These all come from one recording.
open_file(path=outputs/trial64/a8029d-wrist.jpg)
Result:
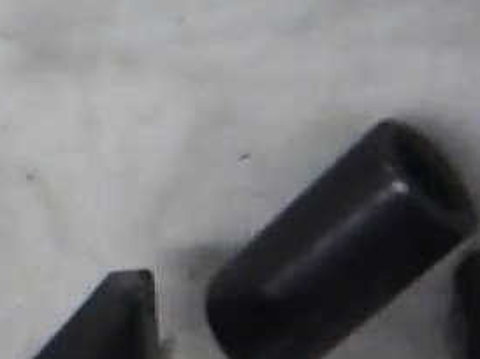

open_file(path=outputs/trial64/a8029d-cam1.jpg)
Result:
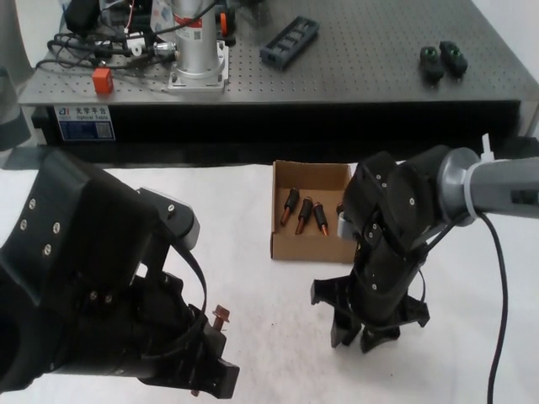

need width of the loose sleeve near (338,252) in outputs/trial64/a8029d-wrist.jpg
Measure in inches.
approximately 0.7 in
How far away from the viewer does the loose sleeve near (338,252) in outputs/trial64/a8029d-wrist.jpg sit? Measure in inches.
approximately 4.1 in
